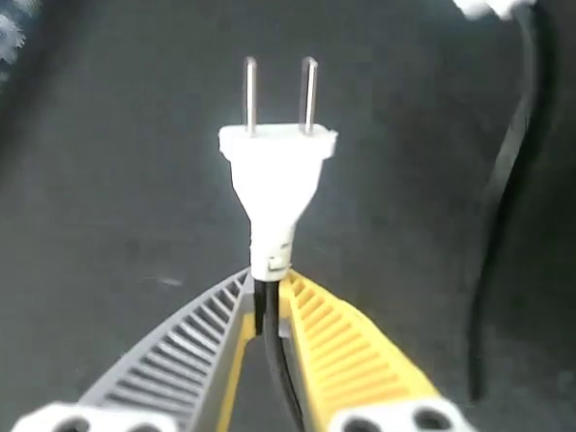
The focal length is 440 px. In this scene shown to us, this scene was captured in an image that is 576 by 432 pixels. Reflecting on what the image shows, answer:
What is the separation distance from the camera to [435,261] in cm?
15.8

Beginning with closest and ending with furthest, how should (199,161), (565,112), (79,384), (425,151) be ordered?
(565,112) → (425,151) → (199,161) → (79,384)

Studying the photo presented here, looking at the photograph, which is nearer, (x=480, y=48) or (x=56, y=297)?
(x=480, y=48)

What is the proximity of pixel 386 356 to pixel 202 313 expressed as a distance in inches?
1.72

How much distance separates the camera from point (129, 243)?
0.254 meters

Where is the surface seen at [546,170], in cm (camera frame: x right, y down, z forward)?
(8.1, -1.4, 13.9)

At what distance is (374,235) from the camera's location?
0.170 m

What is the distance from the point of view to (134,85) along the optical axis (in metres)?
0.251

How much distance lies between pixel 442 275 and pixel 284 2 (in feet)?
0.438

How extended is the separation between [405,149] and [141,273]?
162 mm

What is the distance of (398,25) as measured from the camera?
166 millimetres

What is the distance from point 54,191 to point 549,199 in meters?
0.291

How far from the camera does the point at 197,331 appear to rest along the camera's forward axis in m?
0.098

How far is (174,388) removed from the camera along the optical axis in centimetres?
8.4

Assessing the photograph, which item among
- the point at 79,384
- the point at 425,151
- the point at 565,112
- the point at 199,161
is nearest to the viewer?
the point at 565,112

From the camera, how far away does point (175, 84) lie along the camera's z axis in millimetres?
233

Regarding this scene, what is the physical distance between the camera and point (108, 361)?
10.35 inches

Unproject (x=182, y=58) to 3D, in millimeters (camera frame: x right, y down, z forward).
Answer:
(-56, -83, 230)

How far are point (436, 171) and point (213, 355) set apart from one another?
4.15 inches

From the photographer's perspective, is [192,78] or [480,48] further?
[192,78]

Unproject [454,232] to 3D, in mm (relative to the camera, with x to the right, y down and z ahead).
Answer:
(58, 6, 154)

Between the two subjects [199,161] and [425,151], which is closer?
[425,151]

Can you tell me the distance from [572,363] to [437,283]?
1.79 inches
